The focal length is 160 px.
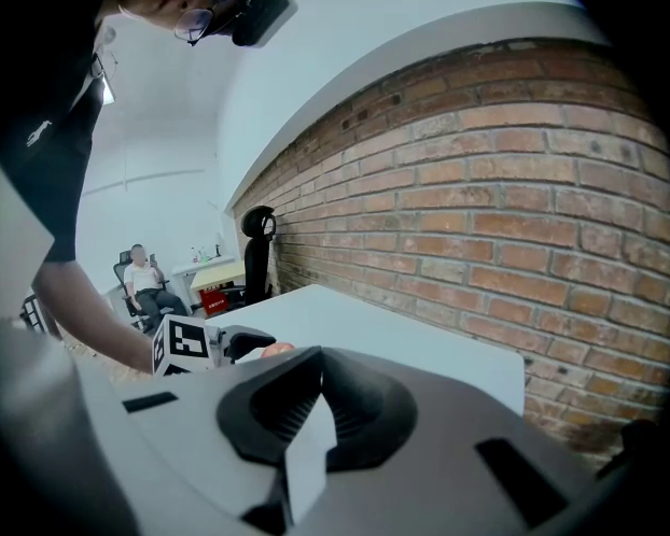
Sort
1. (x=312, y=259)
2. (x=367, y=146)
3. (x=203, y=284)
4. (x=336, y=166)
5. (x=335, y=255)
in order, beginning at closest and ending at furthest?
(x=367, y=146), (x=336, y=166), (x=335, y=255), (x=312, y=259), (x=203, y=284)

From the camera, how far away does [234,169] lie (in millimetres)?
1062

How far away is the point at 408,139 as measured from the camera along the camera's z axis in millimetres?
326

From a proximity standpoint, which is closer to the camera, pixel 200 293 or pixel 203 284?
pixel 203 284

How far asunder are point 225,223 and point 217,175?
71.6 centimetres

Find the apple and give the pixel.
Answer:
(276, 348)

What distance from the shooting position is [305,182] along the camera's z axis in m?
0.666

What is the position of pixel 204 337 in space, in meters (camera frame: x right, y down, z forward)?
(-0.172, 0.091, 0.170)

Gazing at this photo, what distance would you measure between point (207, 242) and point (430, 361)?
259.1 centimetres

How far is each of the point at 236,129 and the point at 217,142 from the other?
1450 mm

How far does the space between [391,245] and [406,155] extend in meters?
0.241

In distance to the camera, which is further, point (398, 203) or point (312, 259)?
point (312, 259)

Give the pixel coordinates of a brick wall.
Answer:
[505,222]

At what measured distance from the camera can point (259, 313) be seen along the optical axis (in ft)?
1.755

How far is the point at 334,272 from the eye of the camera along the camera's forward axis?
658 millimetres

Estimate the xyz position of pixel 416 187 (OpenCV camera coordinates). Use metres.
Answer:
(0.198, -0.195, 0.354)

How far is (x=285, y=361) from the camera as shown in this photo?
0.082 m

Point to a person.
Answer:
(144, 279)

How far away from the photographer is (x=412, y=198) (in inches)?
14.57

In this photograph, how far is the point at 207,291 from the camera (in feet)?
5.595
